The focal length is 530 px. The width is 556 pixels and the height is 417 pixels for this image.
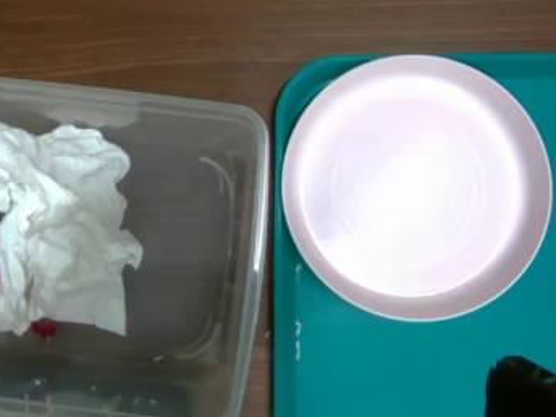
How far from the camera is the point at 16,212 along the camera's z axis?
31.3cm

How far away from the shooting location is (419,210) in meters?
0.391

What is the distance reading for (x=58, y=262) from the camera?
0.314 metres

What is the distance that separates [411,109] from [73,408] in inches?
11.95

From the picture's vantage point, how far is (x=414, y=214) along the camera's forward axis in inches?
15.40

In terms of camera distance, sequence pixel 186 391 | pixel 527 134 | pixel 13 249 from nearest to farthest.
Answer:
pixel 13 249
pixel 186 391
pixel 527 134

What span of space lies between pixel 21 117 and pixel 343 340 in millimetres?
276

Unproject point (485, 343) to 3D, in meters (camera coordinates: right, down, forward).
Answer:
(0.147, 0.096, 0.388)

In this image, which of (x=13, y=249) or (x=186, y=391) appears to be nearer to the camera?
(x=13, y=249)

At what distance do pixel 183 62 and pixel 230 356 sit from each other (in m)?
0.222

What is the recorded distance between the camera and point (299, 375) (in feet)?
1.252

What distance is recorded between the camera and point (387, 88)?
1.282 feet

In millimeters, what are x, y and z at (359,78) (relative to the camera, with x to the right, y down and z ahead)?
(59, -94, 383)

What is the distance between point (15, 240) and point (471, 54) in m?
0.348

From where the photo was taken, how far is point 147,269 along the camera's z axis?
38.2 centimetres

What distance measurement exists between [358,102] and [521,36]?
13.8cm

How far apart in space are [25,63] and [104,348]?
227 mm

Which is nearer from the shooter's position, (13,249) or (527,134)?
(13,249)

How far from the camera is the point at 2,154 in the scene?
12.51 inches

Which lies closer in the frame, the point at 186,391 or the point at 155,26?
the point at 186,391

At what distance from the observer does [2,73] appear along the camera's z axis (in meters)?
0.391

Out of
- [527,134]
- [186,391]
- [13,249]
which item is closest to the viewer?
[13,249]

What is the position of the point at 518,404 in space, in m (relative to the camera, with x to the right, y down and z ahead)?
(0.040, 0.032, 0.091)
